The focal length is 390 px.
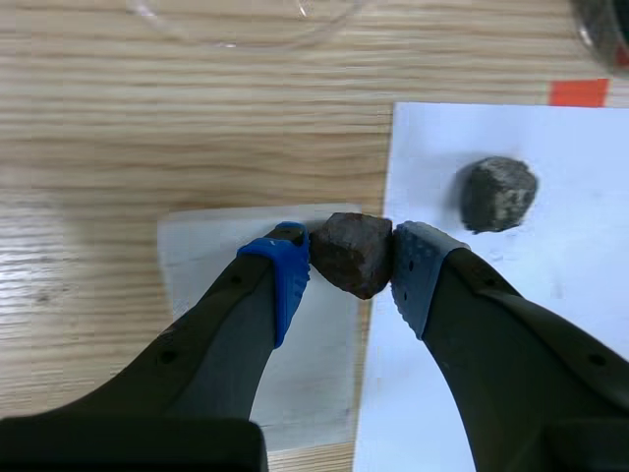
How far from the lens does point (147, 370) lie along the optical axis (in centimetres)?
7.3

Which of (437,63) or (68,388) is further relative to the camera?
(68,388)

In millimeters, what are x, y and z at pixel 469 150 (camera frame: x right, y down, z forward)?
(49, -30, 124)

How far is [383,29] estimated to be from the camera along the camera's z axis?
106mm

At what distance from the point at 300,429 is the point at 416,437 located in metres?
0.06

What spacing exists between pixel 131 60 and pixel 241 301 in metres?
0.07

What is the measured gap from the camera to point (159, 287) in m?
0.13

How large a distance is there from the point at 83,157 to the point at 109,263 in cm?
3.4

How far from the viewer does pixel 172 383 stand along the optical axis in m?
0.07

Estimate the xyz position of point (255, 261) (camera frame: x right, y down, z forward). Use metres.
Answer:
(-0.018, 0.005, 0.112)

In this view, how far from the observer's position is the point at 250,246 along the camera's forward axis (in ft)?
0.38

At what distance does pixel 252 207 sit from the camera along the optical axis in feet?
0.40

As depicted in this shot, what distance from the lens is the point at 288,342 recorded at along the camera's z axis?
0.13 meters

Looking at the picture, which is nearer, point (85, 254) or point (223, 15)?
point (223, 15)

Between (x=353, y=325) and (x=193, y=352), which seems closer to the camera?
(x=193, y=352)

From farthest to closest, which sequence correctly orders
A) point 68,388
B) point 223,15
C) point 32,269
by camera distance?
point 68,388 → point 32,269 → point 223,15

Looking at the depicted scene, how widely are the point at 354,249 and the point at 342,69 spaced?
0.05 m

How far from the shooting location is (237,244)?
115 millimetres

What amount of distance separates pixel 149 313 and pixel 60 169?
5.3 cm

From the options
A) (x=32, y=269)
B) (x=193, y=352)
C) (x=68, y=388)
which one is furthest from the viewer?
(x=68, y=388)

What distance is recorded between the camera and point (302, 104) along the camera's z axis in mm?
111

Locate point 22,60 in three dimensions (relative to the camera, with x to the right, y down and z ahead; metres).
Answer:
(-0.075, -0.046, 0.097)

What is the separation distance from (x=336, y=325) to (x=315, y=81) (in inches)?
3.06
